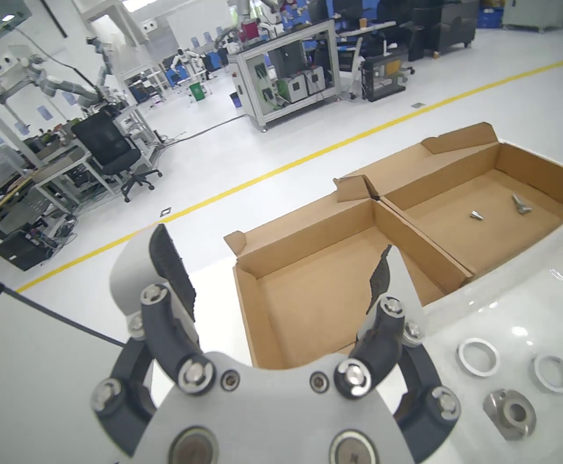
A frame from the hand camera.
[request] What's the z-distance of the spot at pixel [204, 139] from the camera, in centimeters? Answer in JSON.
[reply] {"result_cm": 340.7}
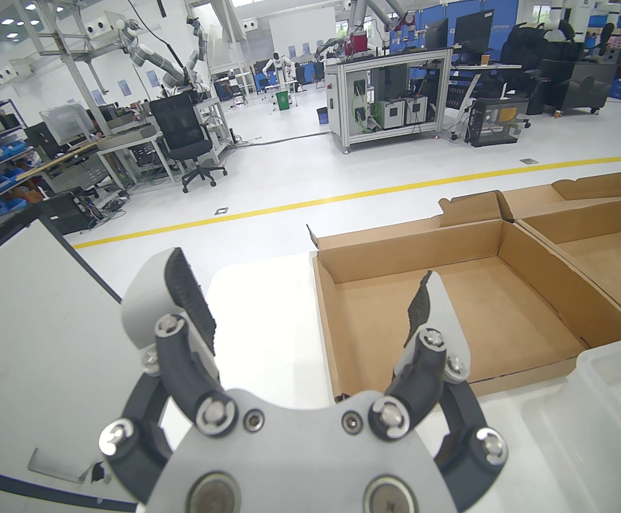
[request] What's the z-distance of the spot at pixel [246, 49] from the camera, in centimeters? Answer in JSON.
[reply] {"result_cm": 529.1}
